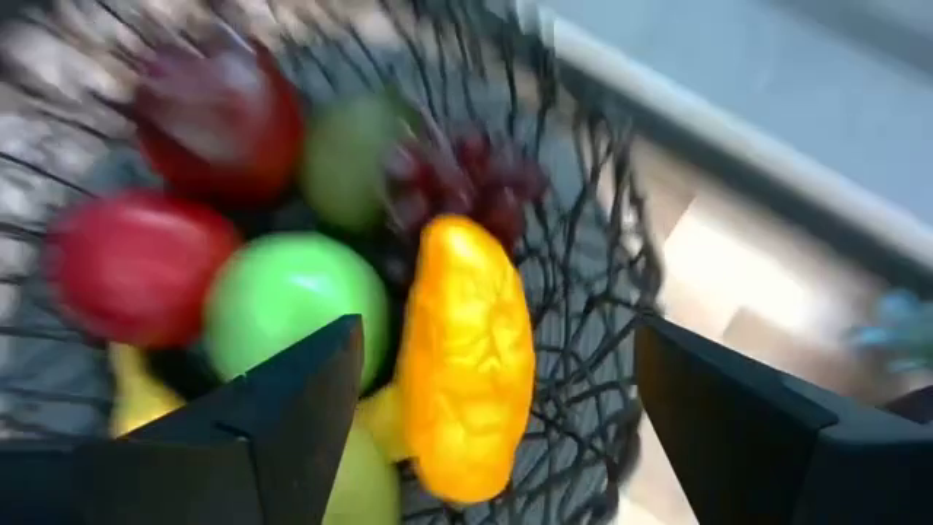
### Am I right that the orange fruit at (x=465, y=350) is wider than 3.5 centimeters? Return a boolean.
True

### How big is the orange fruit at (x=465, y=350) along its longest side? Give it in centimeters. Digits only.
10.6

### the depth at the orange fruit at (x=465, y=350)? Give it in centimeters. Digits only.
17.9

